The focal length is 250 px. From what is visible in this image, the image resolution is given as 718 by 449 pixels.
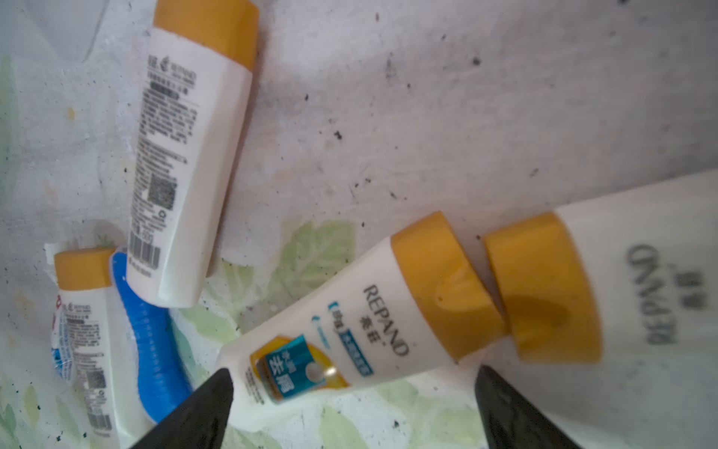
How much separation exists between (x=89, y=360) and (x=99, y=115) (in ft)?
0.433

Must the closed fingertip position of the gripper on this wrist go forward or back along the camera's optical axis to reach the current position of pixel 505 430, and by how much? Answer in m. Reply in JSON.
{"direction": "back", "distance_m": 0.018}

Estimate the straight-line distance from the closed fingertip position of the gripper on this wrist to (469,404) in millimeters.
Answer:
51

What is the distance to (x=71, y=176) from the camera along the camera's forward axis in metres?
0.160

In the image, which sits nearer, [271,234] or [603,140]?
[603,140]

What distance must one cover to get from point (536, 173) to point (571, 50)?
3.2 centimetres

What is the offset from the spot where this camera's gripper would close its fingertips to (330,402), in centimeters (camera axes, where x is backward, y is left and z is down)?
(-3.2, 1.2, 2.8)

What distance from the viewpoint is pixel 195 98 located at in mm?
89

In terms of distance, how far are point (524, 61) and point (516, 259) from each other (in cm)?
5.6

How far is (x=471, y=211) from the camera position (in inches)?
3.49

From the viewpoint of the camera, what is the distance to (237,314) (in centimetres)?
13.6

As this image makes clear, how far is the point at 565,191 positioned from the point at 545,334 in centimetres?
4.2

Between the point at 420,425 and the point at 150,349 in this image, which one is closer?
the point at 420,425

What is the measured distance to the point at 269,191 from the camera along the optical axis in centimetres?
11.4

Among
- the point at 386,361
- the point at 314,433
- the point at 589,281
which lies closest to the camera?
the point at 589,281

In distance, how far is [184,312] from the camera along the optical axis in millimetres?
150

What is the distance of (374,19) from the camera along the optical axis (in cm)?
8.7

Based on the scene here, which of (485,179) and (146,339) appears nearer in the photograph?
(485,179)

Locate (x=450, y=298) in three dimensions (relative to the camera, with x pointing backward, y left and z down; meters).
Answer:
(-0.074, -0.029, 0.018)

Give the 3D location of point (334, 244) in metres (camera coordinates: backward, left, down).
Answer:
(-0.109, 0.008, 0.004)

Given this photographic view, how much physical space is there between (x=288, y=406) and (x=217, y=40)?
12.8 centimetres

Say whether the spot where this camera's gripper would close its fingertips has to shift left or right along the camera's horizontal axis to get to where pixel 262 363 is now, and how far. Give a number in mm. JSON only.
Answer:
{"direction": "left", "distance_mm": 36}

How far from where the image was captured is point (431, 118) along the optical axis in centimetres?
8.7

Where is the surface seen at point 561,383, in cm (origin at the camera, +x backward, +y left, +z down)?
(-9.1, -7.6, 5.0)

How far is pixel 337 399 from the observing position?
126 millimetres

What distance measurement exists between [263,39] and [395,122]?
0.063 metres

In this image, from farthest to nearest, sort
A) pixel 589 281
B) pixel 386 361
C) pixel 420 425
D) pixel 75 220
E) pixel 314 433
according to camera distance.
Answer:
pixel 75 220
pixel 314 433
pixel 420 425
pixel 386 361
pixel 589 281
